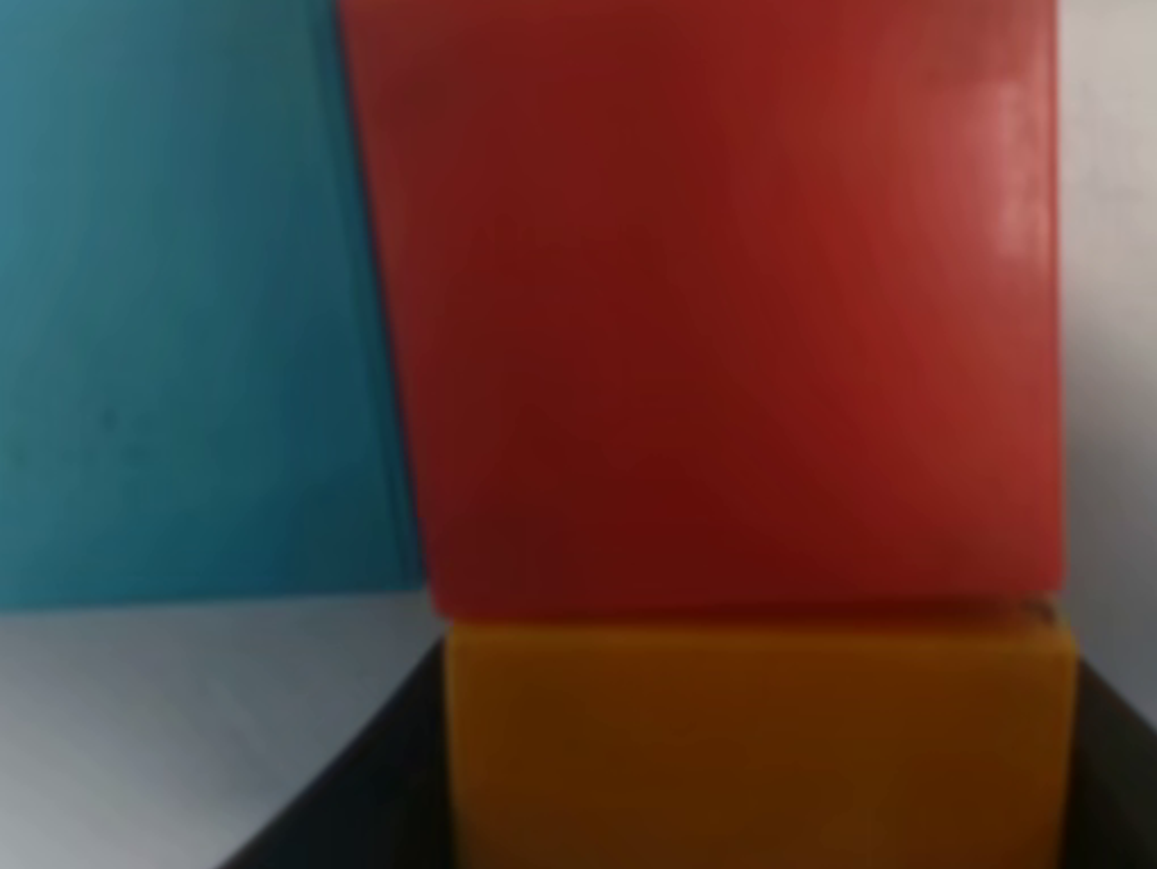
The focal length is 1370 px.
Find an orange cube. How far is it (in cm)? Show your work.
Location: (756, 758)
Opposite edges: (448, 745), (1071, 745)
Span in pixels = 1071 - 448 = 623 px
True span ≈ 4.1 cm
Distance from the camera = focal length * true span / span in pixels = 1370 * 4.1 / 623 = 9.0 cm
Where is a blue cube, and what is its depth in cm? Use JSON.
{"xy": [184, 268], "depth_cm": 9.0}
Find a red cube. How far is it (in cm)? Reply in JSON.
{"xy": [708, 268], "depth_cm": 8.6}
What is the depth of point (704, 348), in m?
0.087
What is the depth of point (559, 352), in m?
0.087
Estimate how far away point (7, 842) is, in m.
0.144
